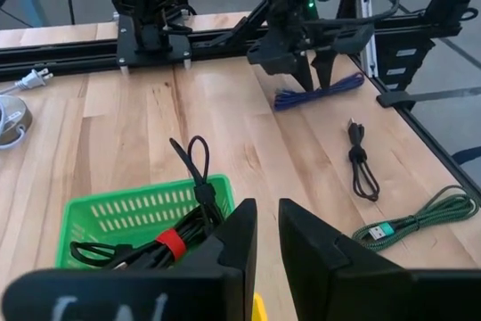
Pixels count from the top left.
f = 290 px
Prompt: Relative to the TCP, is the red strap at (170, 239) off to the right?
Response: No.

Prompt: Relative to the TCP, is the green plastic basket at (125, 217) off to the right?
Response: No.

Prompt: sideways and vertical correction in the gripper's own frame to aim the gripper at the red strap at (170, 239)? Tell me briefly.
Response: You'd move 7.5 cm to the left and 9.7 cm down.

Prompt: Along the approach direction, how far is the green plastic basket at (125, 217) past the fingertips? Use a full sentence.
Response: The gripper's remaining advance to be level with the green plastic basket at (125, 217) is 15.8 cm.

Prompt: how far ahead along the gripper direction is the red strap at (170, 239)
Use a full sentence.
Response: Along the tool axis, the red strap at (170, 239) sits beyond the tool tip by 12.3 cm.

